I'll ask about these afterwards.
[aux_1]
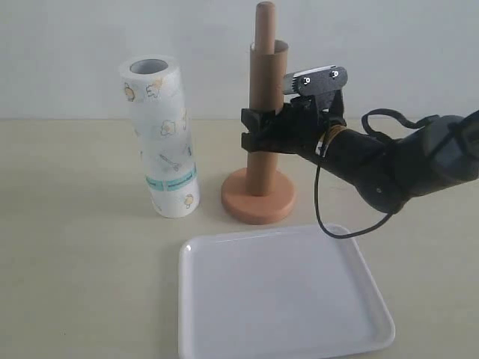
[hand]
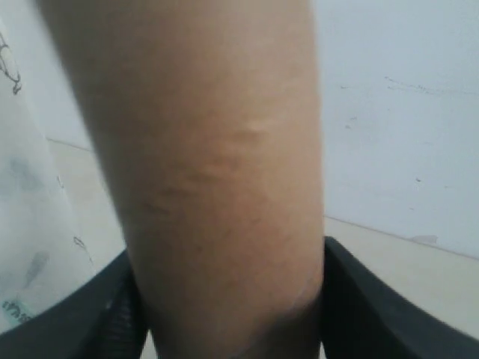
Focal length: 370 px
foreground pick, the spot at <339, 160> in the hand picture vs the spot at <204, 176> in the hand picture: spot at <204, 176> in the hand picture
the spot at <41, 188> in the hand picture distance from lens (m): 0.179
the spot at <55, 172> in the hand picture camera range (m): 0.196
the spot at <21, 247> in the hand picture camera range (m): 0.170
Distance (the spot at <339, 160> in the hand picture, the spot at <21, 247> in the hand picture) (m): 0.290
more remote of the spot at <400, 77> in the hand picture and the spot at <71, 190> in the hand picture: spot at <71, 190> in the hand picture
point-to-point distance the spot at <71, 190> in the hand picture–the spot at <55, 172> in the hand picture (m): 0.375
